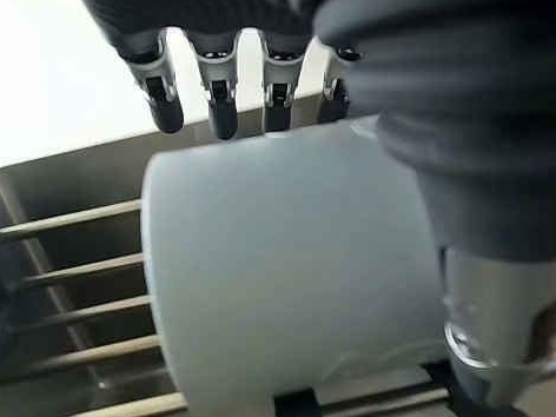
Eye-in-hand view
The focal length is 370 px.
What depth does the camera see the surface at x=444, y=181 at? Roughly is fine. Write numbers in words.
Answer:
six centimetres
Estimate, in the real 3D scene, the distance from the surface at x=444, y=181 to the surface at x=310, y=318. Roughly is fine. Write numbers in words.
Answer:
five centimetres
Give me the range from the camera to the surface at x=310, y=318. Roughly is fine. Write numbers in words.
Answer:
ten centimetres
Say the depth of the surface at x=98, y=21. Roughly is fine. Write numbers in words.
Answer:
eight centimetres
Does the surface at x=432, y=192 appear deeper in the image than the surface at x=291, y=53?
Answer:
no
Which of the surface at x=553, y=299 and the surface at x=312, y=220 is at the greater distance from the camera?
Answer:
the surface at x=312, y=220
